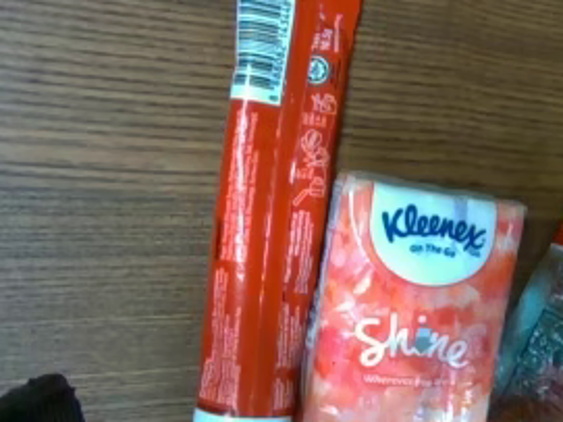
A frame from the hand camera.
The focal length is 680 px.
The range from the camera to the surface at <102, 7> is 0.185 meters.
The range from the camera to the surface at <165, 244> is 0.195 meters.
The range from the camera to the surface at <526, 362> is 0.200 meters.
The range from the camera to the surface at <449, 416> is 0.186 meters.
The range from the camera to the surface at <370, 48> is 0.198 meters.
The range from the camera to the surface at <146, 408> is 0.200 meters.
